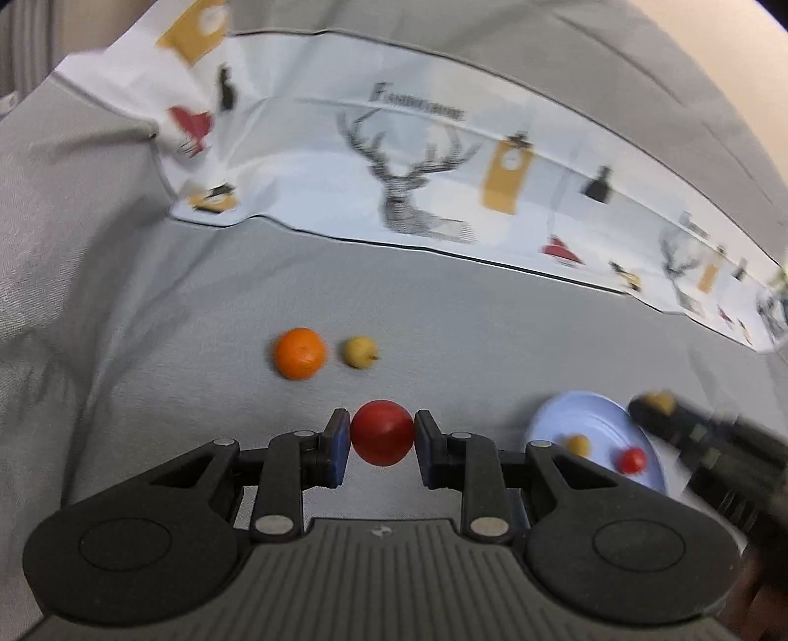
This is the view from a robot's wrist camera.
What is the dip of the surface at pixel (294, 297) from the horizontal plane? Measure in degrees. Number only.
0
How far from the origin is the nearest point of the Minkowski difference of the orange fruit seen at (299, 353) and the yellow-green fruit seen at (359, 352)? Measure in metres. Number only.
0.019
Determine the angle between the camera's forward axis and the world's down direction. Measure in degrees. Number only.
41
